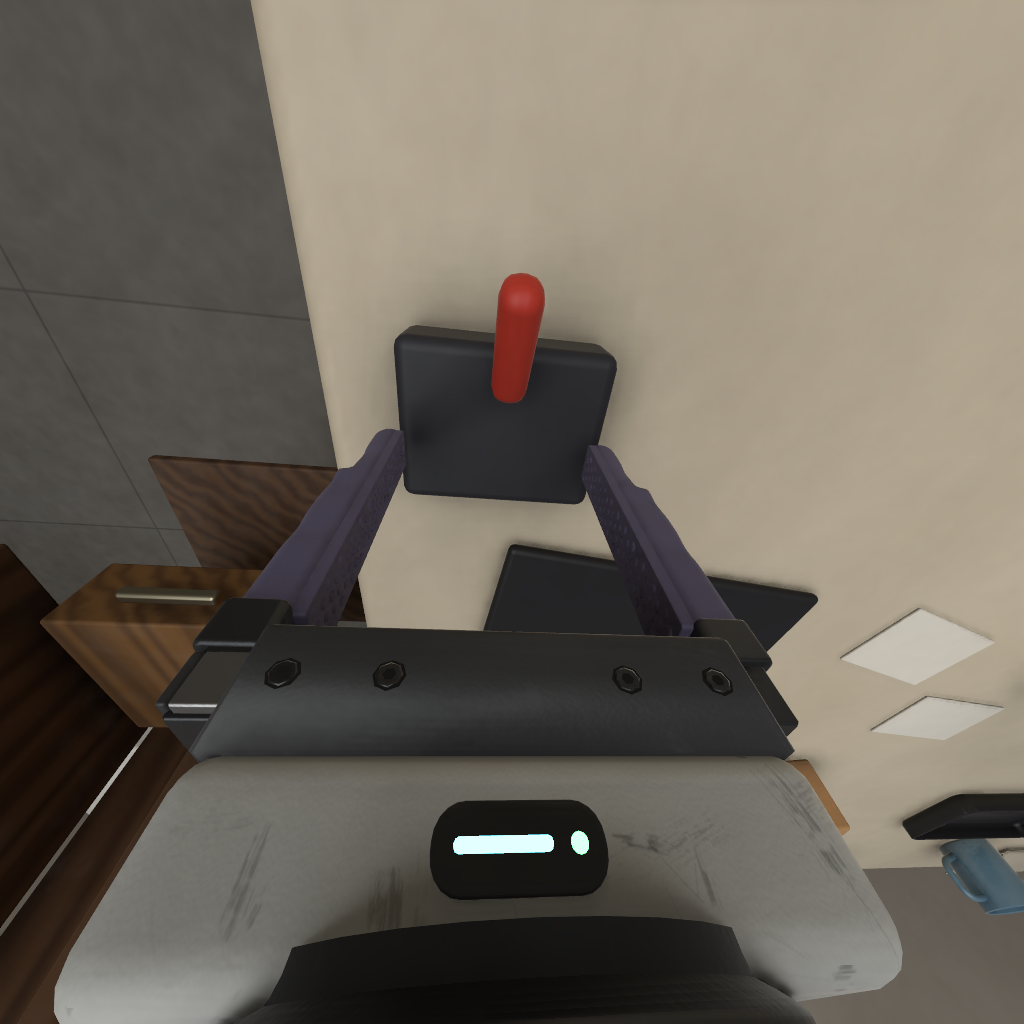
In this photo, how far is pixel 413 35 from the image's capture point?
12.9cm

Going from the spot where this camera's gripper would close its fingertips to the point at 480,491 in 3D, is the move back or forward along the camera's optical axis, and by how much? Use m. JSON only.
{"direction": "forward", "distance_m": 0.030}

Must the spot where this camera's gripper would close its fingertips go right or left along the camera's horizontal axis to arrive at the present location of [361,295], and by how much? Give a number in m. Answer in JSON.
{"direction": "left", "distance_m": 0.064}

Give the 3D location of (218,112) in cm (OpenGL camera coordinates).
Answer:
(-49.1, 66.8, -61.4)

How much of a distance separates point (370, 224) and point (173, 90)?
866 mm

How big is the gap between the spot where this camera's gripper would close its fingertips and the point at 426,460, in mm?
40

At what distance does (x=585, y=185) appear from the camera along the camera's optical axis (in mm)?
154

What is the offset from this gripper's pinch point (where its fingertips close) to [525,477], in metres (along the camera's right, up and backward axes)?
(0.014, -0.008, -0.026)

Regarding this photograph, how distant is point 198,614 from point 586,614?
1.361 ft

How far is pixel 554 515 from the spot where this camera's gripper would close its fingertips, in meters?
0.095

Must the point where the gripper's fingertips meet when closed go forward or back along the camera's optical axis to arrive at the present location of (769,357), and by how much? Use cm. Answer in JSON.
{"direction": "forward", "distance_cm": 3.0}

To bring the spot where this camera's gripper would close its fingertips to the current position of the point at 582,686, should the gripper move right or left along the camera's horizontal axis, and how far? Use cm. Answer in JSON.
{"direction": "right", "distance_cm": 1.8}

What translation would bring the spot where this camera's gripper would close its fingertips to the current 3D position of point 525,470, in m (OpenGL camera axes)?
(0.014, -0.004, -0.023)

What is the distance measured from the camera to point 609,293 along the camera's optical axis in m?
0.176

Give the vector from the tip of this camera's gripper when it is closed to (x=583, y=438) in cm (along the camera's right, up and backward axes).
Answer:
(4.2, 1.0, -1.5)

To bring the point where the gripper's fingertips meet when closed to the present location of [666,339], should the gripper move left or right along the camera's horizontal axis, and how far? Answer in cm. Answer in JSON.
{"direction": "right", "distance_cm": 8.6}

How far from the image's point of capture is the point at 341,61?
0.132m

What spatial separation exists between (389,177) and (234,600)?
173 millimetres

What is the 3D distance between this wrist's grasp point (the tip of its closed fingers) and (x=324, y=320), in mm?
108

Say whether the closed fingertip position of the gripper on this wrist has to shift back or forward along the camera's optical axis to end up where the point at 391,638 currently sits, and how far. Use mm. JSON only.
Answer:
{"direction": "back", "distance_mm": 106}
